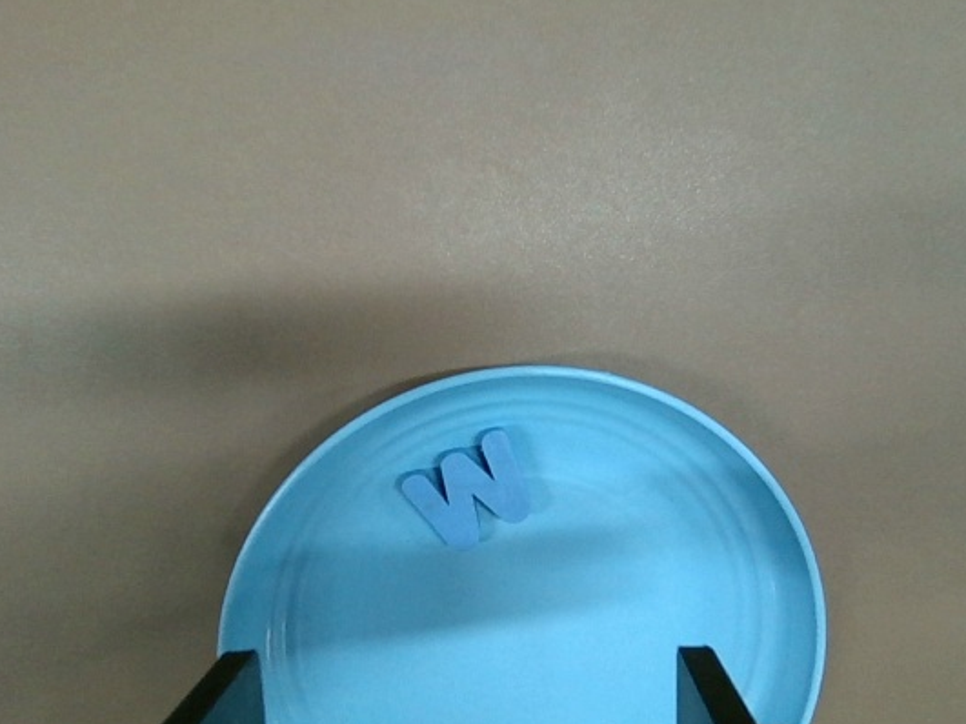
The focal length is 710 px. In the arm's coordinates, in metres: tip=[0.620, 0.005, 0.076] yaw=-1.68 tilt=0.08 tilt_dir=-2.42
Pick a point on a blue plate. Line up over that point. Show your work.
Blue plate: pixel (466, 652)
Where the gripper would land: (469, 548)
Offset right in the image ≈ -0.001 m
Offset up in the image ≈ -0.041 m
Image right, in the arm's axes = (cos(yaw), sin(yaw)) = (cos(-1.68), sin(-1.68)) = (-0.109, -0.994)
Image up, in the arm's axes = (-sin(yaw), cos(yaw)) = (0.994, -0.109)
Move = offset right × image right + offset up × image up = -0.001 × (-0.109, -0.994) + (-0.041) × (0.994, -0.109) = (-0.041, 0.005) m
Target = tip + move = (0.620, 0.005) + (-0.041, 0.005) = (0.579, 0.010) m
Length of the move = √((-0.041)² + 0.005²) = 0.041 m
Lined up already (within 0.02 m)? 0.041 ≥ 0.02, so no
